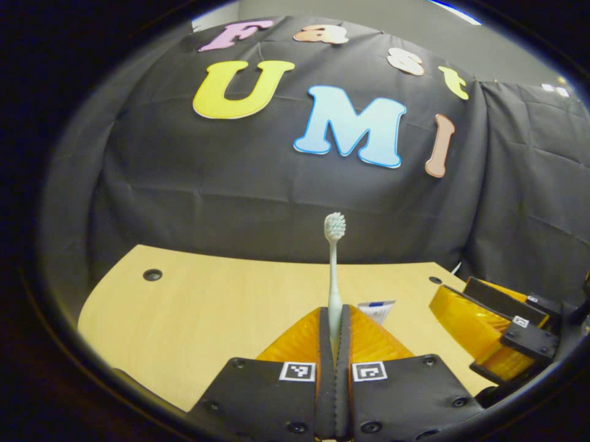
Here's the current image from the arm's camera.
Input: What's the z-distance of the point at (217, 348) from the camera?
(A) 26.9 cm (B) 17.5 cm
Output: A
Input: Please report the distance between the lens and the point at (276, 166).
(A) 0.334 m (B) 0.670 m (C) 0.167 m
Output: B
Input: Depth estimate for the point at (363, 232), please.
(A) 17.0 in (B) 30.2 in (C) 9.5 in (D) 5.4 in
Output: B
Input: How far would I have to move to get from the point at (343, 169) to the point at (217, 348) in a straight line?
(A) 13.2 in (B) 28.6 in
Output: B
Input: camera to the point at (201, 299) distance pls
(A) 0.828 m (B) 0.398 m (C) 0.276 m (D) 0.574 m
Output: B
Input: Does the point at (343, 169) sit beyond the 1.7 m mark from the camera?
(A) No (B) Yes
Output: A
